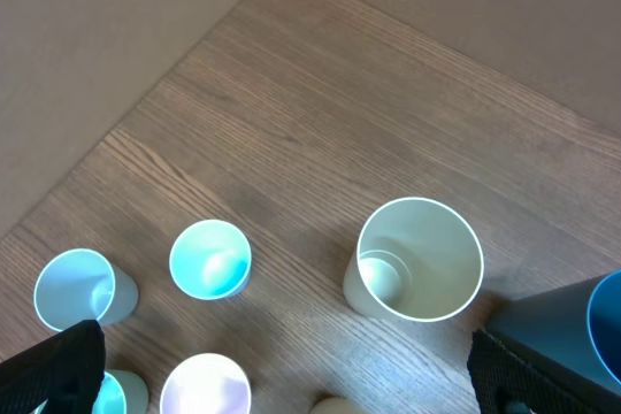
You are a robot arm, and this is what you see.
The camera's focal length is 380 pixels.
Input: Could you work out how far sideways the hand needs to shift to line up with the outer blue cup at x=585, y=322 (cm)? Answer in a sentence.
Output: To line the gripper up with the outer blue cup at x=585, y=322, it needs to move 21 cm right.
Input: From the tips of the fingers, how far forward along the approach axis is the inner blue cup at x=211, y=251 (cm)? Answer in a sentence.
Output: The forward offset of the inner blue cup at x=211, y=251 from the gripper's fingertips along the approach axis is 28 cm.
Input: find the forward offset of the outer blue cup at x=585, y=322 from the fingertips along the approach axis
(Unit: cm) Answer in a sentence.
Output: Projected onto the approach axis, the distance from the fingertips to the outer blue cup at x=585, y=322 comes to 13 cm.
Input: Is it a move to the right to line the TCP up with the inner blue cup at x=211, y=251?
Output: No.
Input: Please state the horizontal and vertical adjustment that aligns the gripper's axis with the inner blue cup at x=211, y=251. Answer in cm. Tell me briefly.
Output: You'd move 9 cm left and 15 cm down.
